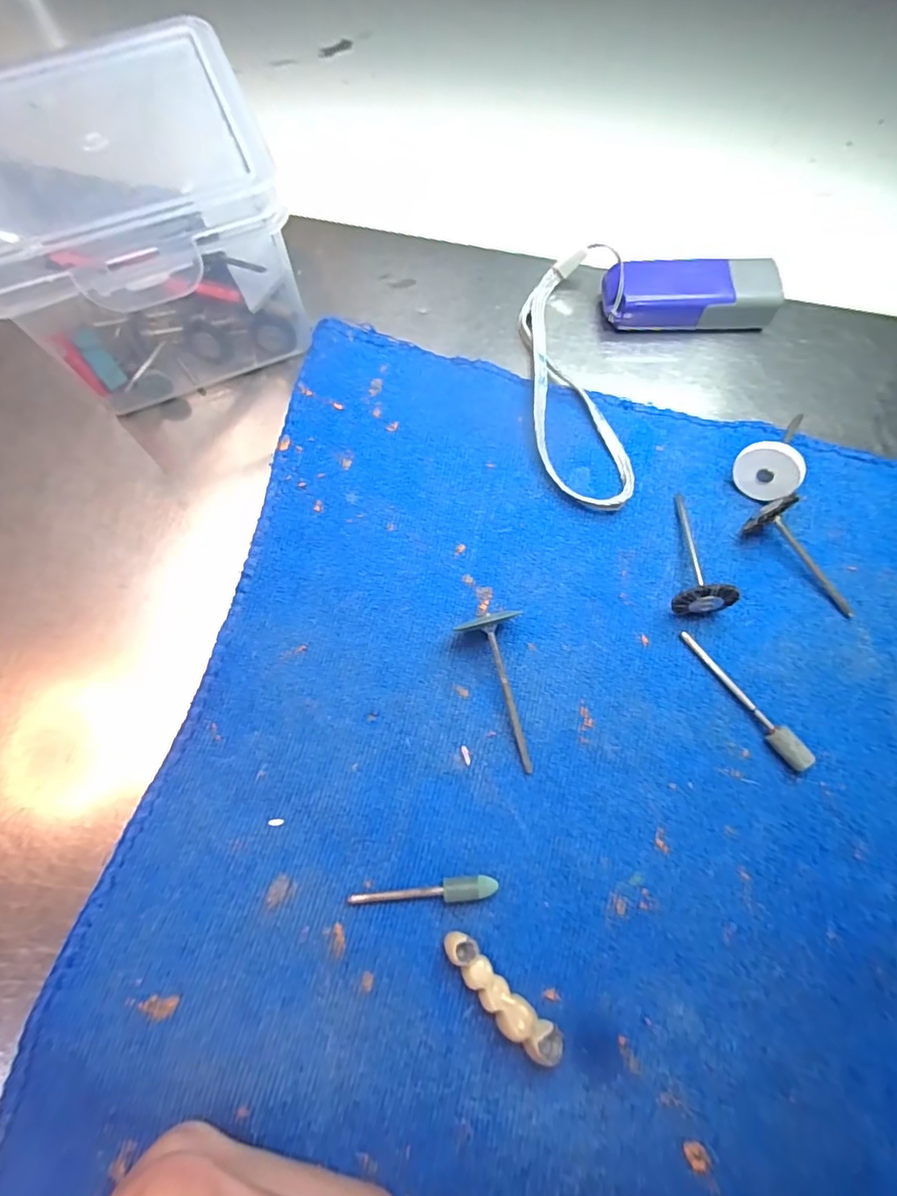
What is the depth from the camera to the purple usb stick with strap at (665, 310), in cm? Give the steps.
Edge pixels: (771, 259), (578, 504)
Real span parallel to the image plane ≈ 11.2 cm
Span in the image = √((771 − 578)² + (504 − 259)²) = 312 px
Focal length ≈ 530 px
Depth = focal length × real span / span in the image = 530 × 11.2 / 312 = 19.0 cm
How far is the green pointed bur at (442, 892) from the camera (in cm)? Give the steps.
Edge pixels: (347, 902), (499, 886)
Real span parallel to the image plane ≈ 4.2 cm
Span in the image = √((499 − 347)² + (902 − 886)²) = 153 px
Depth = focal length × real span / span in the image = 530 × 4.2 / 153 = 14.5 cm
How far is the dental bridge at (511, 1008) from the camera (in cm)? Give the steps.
Edge pixels: (443, 940), (560, 1062)
Real span parallel to the image plane ≈ 4.4 cm
Span in the image = √((560 − 443)² + (1062 − 940)²) = 169 px
Depth = focal length × real span / span in the image = 530 × 4.4 / 169 = 13.8 cm
